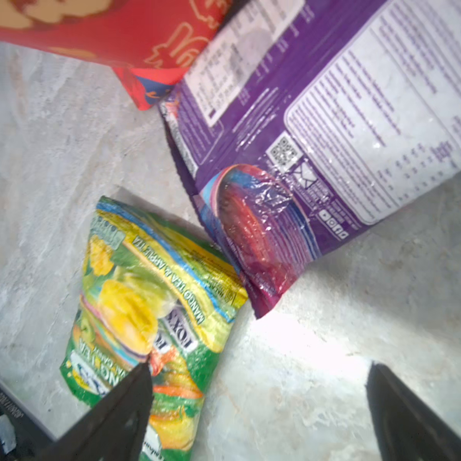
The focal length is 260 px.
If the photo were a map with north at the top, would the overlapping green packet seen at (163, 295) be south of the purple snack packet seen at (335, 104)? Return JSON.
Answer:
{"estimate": "yes"}
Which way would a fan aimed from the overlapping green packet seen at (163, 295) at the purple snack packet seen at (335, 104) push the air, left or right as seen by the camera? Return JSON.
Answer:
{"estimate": "right"}
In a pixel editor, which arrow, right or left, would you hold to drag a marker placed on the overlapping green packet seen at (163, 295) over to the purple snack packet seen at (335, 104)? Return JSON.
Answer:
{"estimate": "right"}
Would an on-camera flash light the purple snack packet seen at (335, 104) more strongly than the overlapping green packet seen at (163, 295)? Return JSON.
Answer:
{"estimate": "yes"}
